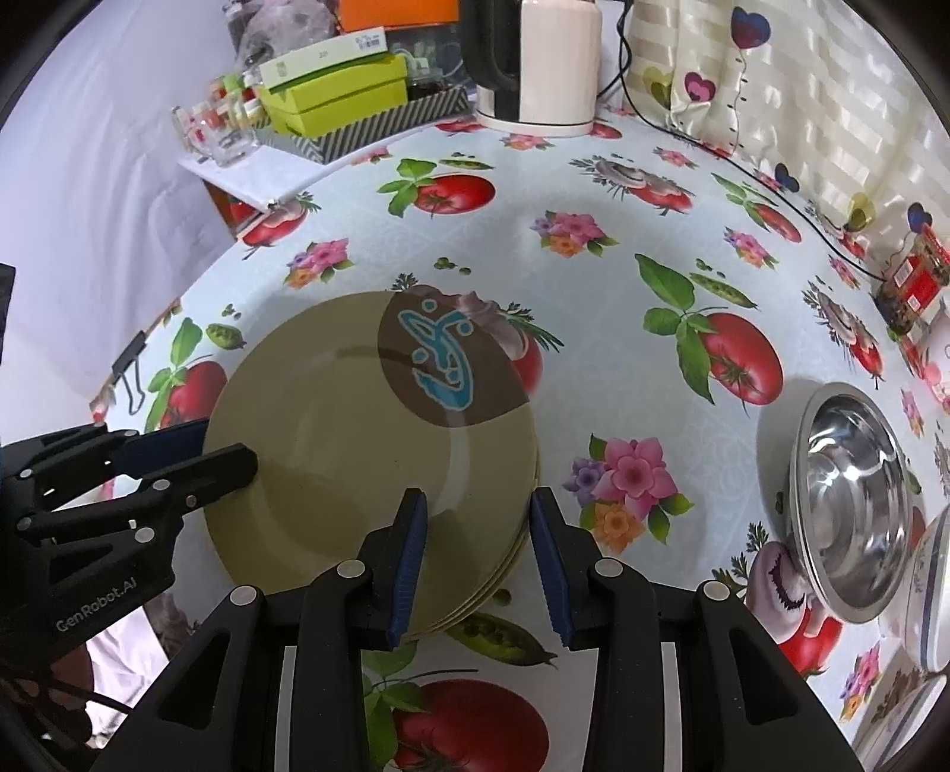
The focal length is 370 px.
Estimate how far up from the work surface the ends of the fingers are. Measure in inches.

The tips are 0.9 in up.

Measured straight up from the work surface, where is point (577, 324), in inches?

It's 0.0 in up.

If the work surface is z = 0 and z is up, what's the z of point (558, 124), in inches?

Its height is 0.6 in.

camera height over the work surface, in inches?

It's 6.1 in up.

